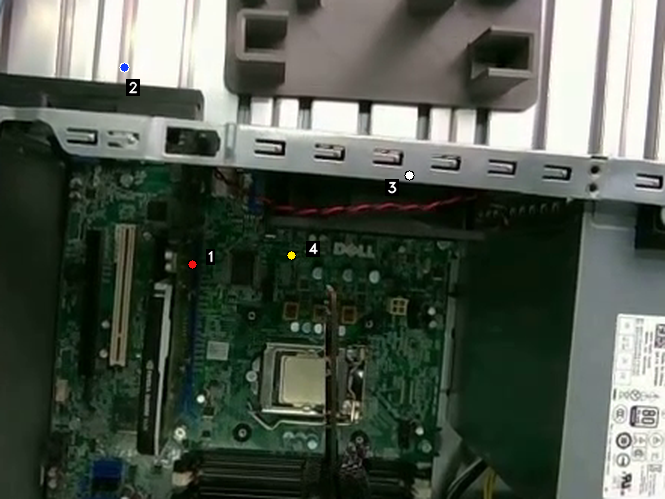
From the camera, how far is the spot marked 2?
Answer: 37.5 cm from the camera.
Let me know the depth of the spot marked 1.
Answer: 33.4 cm or so.
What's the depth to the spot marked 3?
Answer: Around 22.5 cm.
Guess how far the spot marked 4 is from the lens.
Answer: Close to 37.6 cm.
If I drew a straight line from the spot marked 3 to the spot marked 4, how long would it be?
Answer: It comes to 16.4 cm.
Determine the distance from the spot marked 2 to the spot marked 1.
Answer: Close to 14.3 cm.
